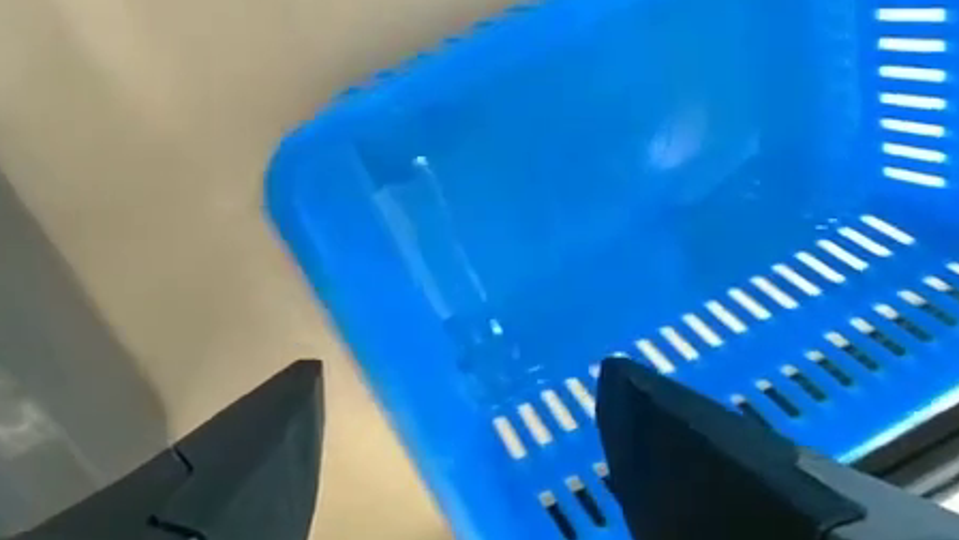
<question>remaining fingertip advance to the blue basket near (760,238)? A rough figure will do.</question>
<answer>3 in.</answer>
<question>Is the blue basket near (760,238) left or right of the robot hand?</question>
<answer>Right.</answer>
